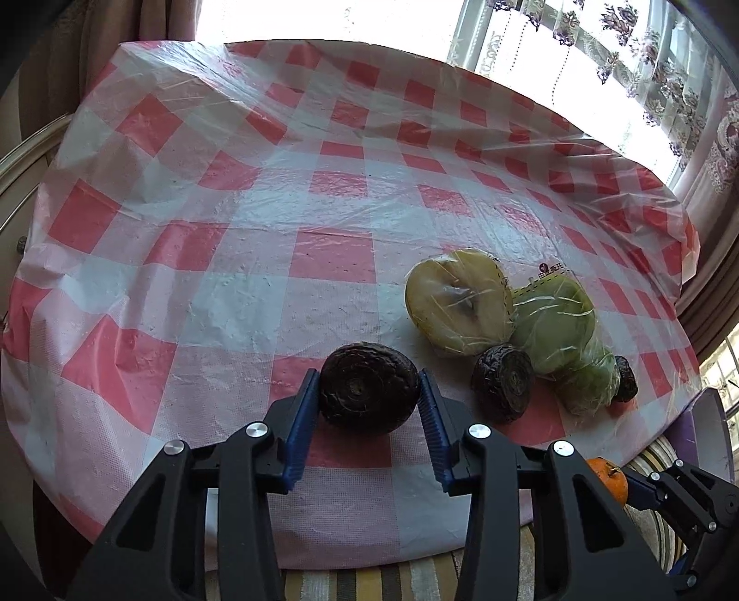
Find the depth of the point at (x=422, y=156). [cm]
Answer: 37.8
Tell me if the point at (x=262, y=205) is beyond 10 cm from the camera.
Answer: yes
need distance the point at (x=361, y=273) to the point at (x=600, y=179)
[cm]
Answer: 59.5
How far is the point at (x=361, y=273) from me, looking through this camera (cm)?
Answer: 18.6
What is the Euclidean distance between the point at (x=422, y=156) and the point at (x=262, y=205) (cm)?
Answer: 27.0
